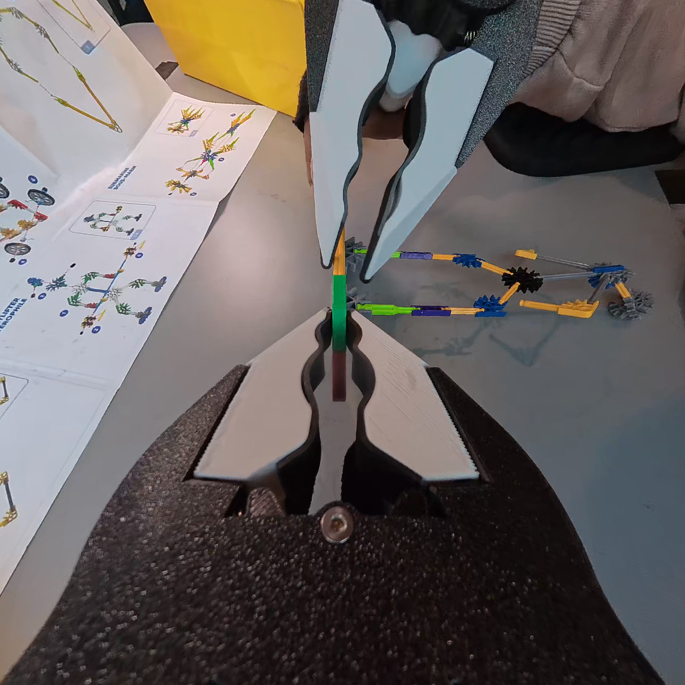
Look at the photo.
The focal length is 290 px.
Report the depth value at the spot at (158, 96).

That's 357 mm.

Distance of the spot at (394, 123) from the lens?

It's 175 mm away.

The spot at (48, 329) is how far from the camera?

Roughly 228 mm from the viewpoint.

I'd like to know the distance between the spot at (48, 329) and the spot at (158, 96).

It comes to 322 mm.

Could you work out the distance between the spot at (281, 492) and the spot at (394, 123)?

Approximately 205 mm.

From this vantage point, how far off is the spot at (670, 447)?

166 mm.

is the spot at (482, 227) nearer to camera compared to the spot at (281, 492)

no

Would you say the spot at (202, 283) lies more than 480 mm from where the camera is?

no

